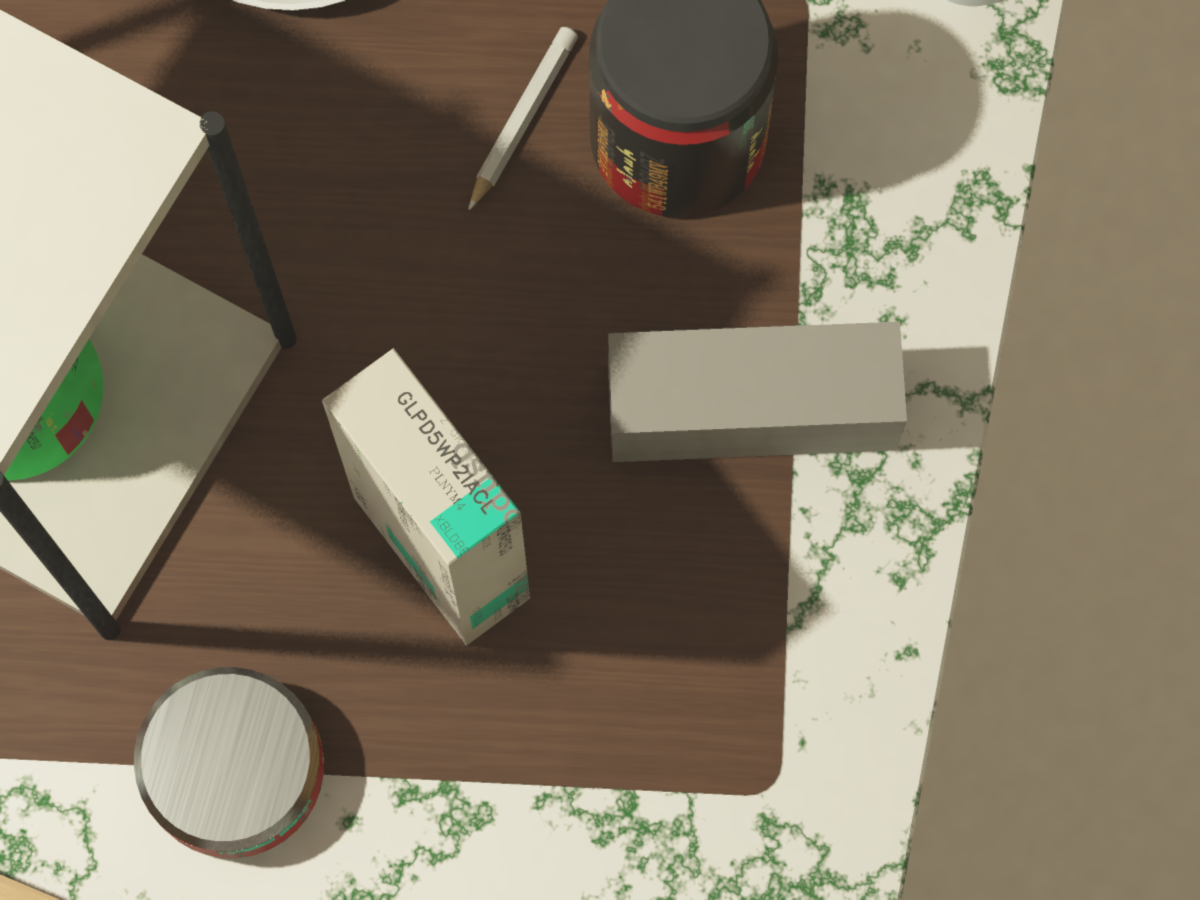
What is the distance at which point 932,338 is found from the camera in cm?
153.2

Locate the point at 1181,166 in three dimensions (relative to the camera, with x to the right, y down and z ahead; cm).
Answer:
(43.7, -21.3, 238.0)

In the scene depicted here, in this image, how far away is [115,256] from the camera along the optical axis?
122.6cm

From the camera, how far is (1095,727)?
7.466ft

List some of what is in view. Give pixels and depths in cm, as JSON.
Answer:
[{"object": "pencil", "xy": [523, 112], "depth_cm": 155.0}, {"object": "can", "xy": [229, 762], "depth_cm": 144.6}]

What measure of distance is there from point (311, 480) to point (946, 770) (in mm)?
874

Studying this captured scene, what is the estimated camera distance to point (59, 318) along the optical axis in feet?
4.00

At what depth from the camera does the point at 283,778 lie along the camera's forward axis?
144.4cm

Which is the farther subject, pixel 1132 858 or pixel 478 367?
pixel 1132 858

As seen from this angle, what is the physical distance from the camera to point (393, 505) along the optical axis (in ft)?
4.46

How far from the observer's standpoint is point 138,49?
5.146 feet

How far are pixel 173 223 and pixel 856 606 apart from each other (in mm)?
381

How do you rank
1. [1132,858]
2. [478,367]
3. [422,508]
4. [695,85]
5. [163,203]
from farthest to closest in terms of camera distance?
[1132,858], [478,367], [695,85], [422,508], [163,203]

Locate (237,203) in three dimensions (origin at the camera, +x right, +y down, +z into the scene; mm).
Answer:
(-151, -103, 1319)

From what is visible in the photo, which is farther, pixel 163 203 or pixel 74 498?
pixel 74 498

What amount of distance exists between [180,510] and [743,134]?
32.2cm

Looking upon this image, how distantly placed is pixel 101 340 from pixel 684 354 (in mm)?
282

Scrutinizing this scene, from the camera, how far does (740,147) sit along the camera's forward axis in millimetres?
1470
